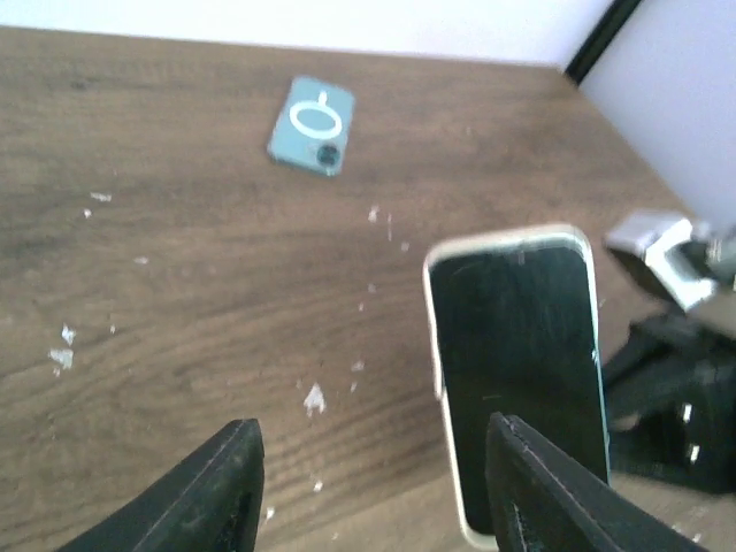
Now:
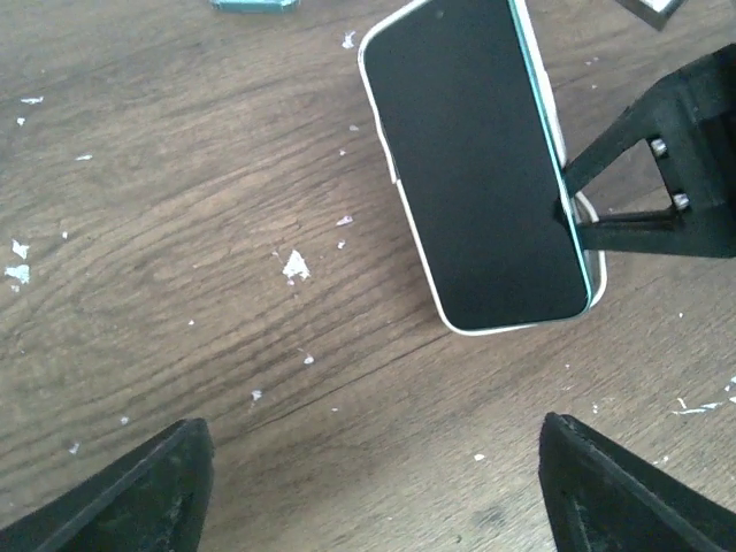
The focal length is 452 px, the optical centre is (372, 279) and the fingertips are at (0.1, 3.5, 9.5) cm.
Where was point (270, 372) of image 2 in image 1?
[285, 492]
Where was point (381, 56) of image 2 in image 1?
[448, 281]
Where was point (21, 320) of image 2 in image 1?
[57, 405]
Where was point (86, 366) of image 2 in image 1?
[115, 462]
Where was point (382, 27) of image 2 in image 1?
[452, 251]
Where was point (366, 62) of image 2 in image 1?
[432, 279]
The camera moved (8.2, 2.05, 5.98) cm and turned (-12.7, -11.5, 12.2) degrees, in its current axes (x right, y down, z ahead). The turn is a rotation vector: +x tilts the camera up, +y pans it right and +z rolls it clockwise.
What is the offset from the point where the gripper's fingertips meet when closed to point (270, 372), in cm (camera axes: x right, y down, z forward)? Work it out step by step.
In image 1: (285, 492)
Lens distortion: small
Corrected for the turn = (285, 492) rotated by (12.7, 11.5, -12.2) degrees = (412, 381)
Disparity in x = 412 - 270 = 142 px
Pixels from centre = 412 - 372 = 40 px
Depth = (focal length * move right - pixels from centre * move ahead) / disparity = (452 * 8.2 - 40 * 5.98) / 142 = (3706.4 - 239.2) / 142 = 3467.2 / 142 = 24.4 cm
Right of the camera = (x - centre x) * depth / focal length = (270 - 372) * 24.4 / 452 = -5.5 cm
Down from the camera = (y - centre y) * depth / focal length = (372 - 279) * 24.4 / 452 = 5.0 cm
From the fingertips = (right, down, depth) - fingertips = (-5.5, 5.0, 24.4) - (0.1, 3.5, 9.5) = (-5.6, 1.5, 14.9) cm
Is that point where the fingertips would close? no
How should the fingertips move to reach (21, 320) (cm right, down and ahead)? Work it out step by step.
In image 1: (57, 405)
Lens distortion: small
Corrected for the turn = (57, 405) rotated by (12.7, 11.5, -12.2) degrees = (205, 340)
Disparity in x = 205 - 21 = 184 px
Pixels from centre = 205 - 372 = -167 px
Depth = (focal length * move right - pixels from centre * move ahead) / disparity = (452 * 8.2 - (-167) * 5.98) / 184 = (3706.4 - (-998.66)) / 184 = 4705.06 / 184 = 25.6 cm
Right of the camera ≈ -20.2 cm
Down from the camera ≈ 2.3 cm
From the fingertips = (right, down, depth) - fingertips = (-20.2, 2.3, 25.6) - (0.1, 3.5, 9.5) = (-20.3, -1.2, 16.1) cm
Is that point where the fingertips would close? no
